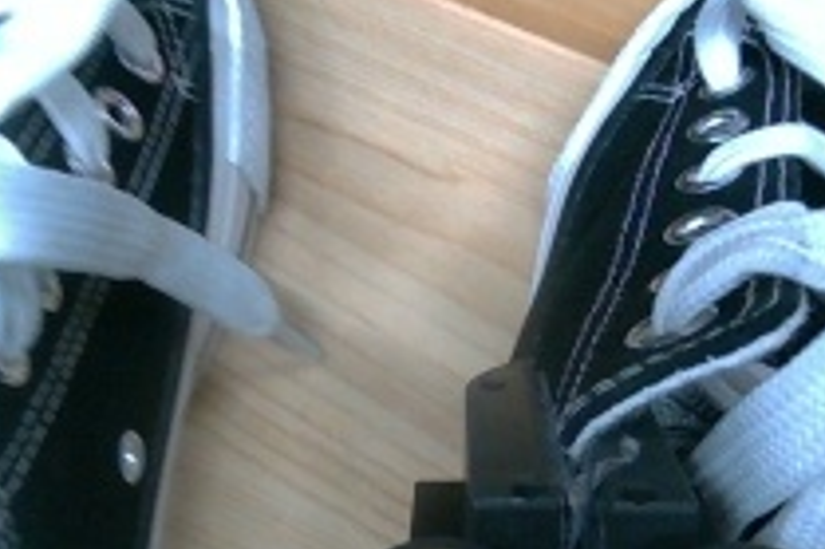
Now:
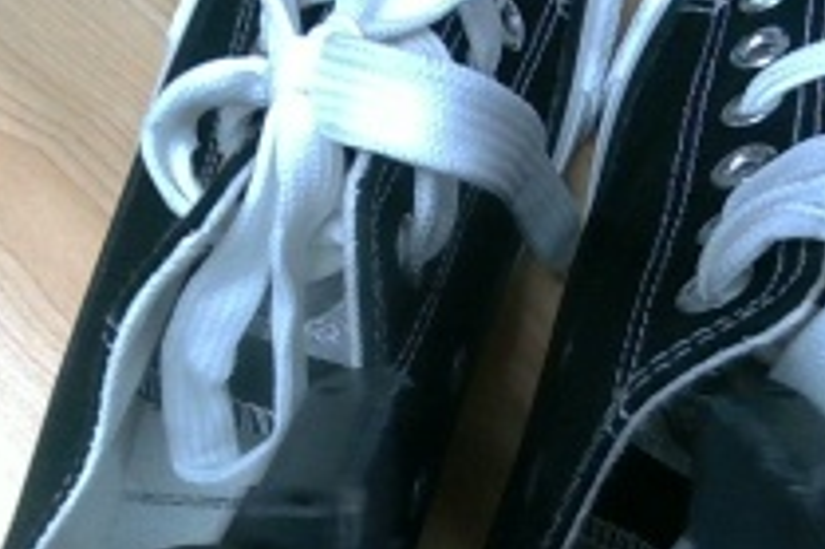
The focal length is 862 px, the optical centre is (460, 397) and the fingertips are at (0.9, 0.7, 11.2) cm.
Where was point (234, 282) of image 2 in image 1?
out of view
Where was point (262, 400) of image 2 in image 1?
out of view
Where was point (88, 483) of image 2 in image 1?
out of view
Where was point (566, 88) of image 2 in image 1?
[207, 164]
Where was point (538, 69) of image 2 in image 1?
[169, 151]
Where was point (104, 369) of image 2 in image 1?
out of view
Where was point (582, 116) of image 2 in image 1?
[241, 188]
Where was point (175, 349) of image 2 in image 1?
out of view
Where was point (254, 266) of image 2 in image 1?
out of view
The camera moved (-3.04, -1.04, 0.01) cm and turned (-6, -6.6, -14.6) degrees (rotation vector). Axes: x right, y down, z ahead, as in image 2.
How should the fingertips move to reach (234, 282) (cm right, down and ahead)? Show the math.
Same point in image 1: out of view, so can't triangulate
Depth by eye: about 10.1 cm
Right of the camera = (x - centre x) * depth / focal length = (234 - 460) * 10.1 / 862 = -2.6 cm
Down from the camera = (y - centre y) * depth / focal length = (282 - 397) * 10.1 / 862 = -1.3 cm
Offset = (right, down, depth) - fingertips = (-2.6, -1.3, 10.1) - (0.9, 0.7, 11.2) = (-3.5, -2.0, -1.1) cm
Would closing now pinch that exact spot? no
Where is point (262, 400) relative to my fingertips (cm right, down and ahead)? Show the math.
Same point in image 1: out of view, so can't triangulate
Depth by eye: about 12.6 cm
Right of the camera = (x - centre x) * depth / focal length = (262 - 460) * 12.6 / 862 = -2.9 cm
Down from the camera = (y - centre y) * depth / focal length = (400 - 397) * 12.6 / 862 = 0.0 cm
Offset = (right, down, depth) - fingertips = (-2.9, 0.0, 12.6) - (0.9, 0.7, 11.2) = (-3.8, -0.7, 1.4) cm
Would closing now pinch that exact spot? no
